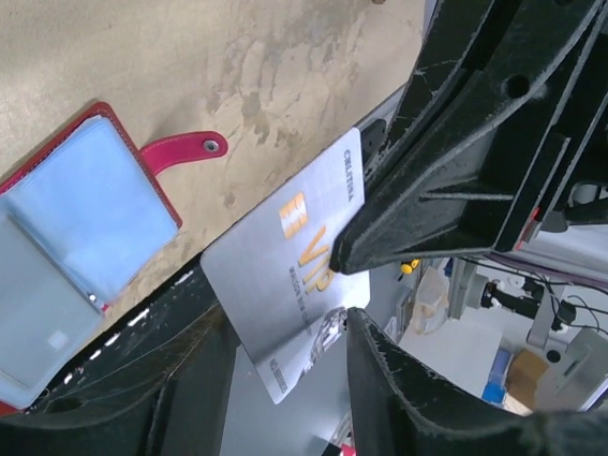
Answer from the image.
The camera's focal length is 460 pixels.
> Is the gripper's aim off the red card holder near <192, 147> by no more than 35 millimeters?
[A] No
[B] Yes
[A]
> Say whether the grey credit card near <265, 263> is less than 20 millimeters from the pincer tips.
[A] Yes
[B] No
[B]
> how far ahead along the gripper direction is the red card holder near <192, 147>
[A] 157 millimeters
[B] 255 millimeters
[C] 671 millimeters
[D] 413 millimeters
[A]
